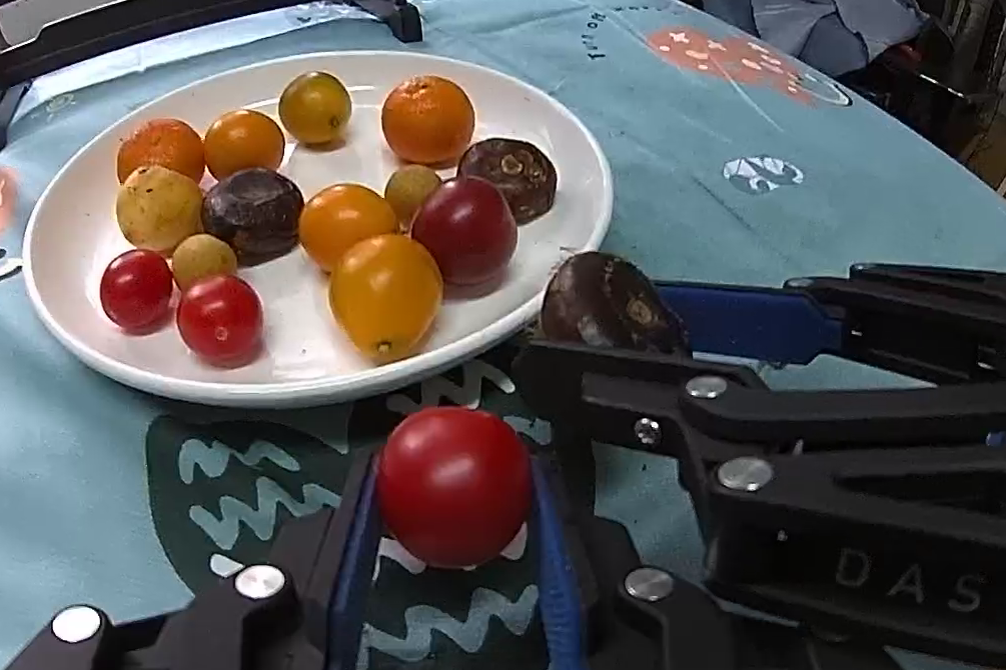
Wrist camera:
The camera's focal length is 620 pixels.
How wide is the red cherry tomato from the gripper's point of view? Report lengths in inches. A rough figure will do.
1 inch.
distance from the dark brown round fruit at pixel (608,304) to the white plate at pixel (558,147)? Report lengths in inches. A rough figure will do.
7 inches.
